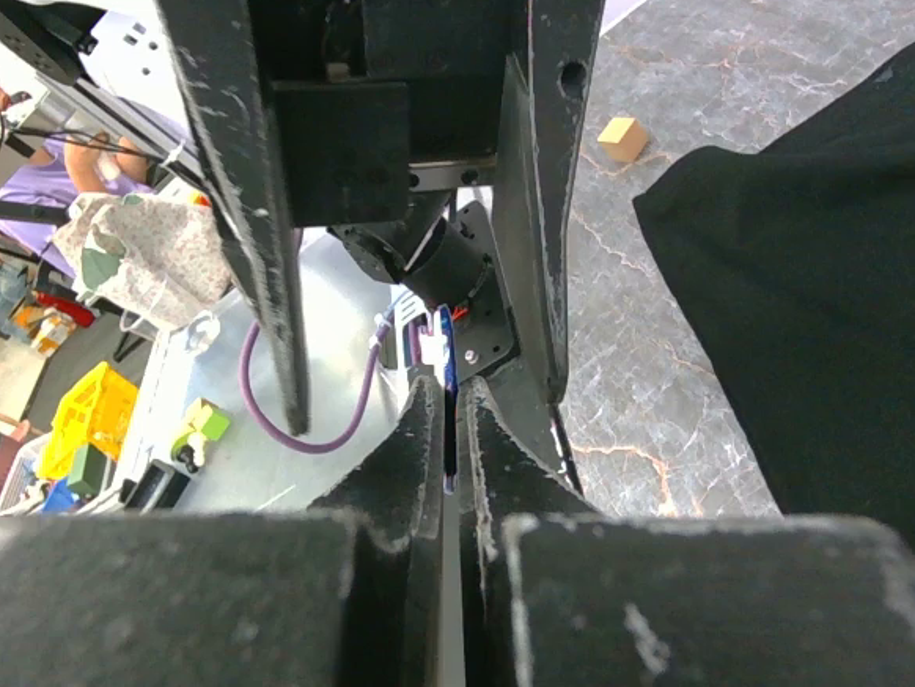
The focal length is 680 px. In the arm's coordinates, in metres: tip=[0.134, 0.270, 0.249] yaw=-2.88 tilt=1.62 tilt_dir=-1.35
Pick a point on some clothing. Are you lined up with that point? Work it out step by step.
Clothing: at (892, 255)
Where the gripper would land if lowered straight down: (791, 653)
Offset right in the image ≈ 0.110 m
Offset up in the image ≈ 0.175 m
Image right, in the arm's axes = (cos(yaw), sin(yaw)) = (cos(-2.88), sin(-2.88)) = (-0.966, -0.259)
Image up, in the arm's axes = (-sin(yaw), cos(yaw)) = (0.259, -0.966)
Move = offset right × image right + offset up × image up = 0.110 × (-0.966, -0.259) + 0.175 × (0.259, -0.966) = (-0.061, -0.198) m
New position = tip + move = (0.134, 0.270) + (-0.061, -0.198) = (0.073, 0.072) m
Distance to move = √((-0.061)² + (-0.198)²) = 0.207 m
Lined up (within 0.02 m)? 0.207 ≥ 0.02, so no
